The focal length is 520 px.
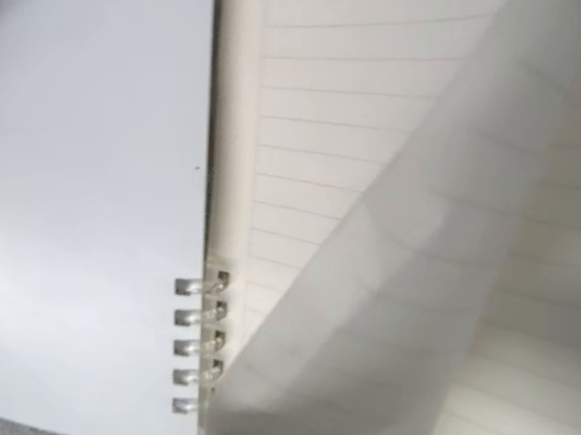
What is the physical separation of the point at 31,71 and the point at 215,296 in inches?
3.29

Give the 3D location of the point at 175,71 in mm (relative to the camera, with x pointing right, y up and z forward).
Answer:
(-33, 39, 143)

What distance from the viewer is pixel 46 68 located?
13.7cm

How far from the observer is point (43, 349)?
17.0cm

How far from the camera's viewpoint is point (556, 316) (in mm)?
126

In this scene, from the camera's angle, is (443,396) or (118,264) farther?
(118,264)

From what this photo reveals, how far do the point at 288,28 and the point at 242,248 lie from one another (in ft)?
0.203

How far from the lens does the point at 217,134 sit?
156 millimetres

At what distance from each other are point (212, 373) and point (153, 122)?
0.081m

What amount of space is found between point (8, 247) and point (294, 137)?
0.096m

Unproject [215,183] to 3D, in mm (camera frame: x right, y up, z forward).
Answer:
(-24, 10, 159)

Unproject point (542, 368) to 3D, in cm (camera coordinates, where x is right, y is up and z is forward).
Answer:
(5.7, -3.2, 13.0)

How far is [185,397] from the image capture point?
171 millimetres

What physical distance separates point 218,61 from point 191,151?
2.7 centimetres

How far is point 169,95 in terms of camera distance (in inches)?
5.68

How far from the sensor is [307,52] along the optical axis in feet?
0.452

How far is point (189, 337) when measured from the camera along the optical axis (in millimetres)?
165

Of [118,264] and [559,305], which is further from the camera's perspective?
[118,264]

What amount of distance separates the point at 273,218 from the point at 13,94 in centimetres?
8.2

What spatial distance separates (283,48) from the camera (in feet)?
0.463
